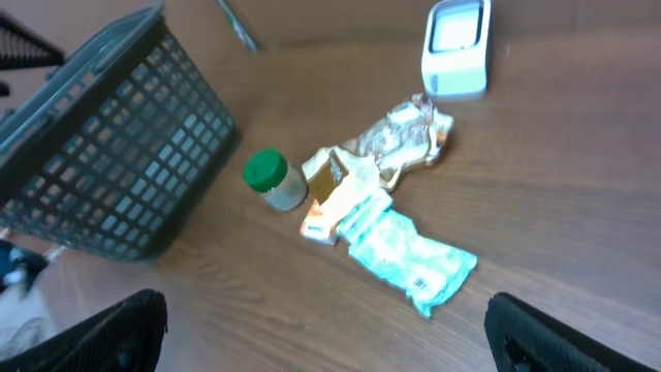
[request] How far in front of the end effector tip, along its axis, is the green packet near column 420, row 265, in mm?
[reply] 217
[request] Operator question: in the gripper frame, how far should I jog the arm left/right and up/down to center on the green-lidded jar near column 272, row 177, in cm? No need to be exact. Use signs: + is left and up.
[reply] (8, -12)
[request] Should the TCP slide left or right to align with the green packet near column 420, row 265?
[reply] right
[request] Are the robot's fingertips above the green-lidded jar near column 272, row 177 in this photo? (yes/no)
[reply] no
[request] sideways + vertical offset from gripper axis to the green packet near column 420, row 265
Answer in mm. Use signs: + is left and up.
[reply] (-97, -154)
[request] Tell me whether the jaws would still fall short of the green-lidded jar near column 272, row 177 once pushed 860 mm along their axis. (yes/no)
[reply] no
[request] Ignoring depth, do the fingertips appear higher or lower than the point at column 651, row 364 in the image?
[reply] higher
